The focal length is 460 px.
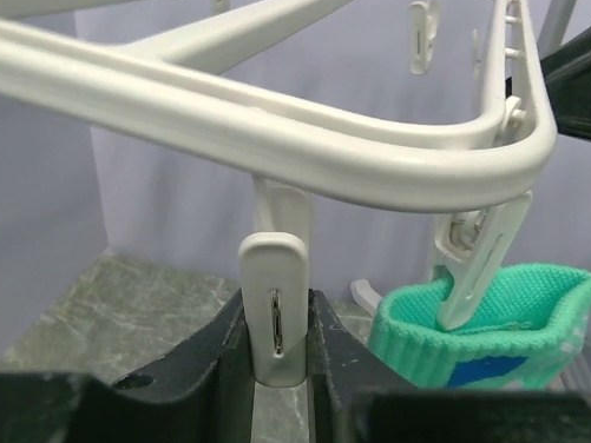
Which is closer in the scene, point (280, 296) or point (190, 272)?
point (280, 296)

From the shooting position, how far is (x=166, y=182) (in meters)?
0.740

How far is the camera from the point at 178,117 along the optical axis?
9.2 centimetres

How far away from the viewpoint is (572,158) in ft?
2.028

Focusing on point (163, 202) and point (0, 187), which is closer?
point (0, 187)

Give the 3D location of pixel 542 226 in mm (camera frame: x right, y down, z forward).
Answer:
(363, 8, 670)

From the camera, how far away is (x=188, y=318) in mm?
682

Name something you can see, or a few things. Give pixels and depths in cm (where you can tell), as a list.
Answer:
- white peg-shaped clip (475, 270)
- hanging clip (276, 299): 10.9 cm

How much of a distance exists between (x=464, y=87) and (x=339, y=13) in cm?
18.6

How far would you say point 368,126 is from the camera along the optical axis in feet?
0.285

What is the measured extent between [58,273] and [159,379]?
0.706 metres

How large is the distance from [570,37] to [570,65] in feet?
1.593

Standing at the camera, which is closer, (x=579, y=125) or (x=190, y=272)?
(x=579, y=125)

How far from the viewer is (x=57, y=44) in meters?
0.101

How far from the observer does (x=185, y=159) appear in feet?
2.350

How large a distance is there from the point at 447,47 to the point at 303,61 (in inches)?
7.24

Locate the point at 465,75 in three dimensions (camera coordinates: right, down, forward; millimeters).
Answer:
(218, -187, 596)

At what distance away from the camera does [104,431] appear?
32mm
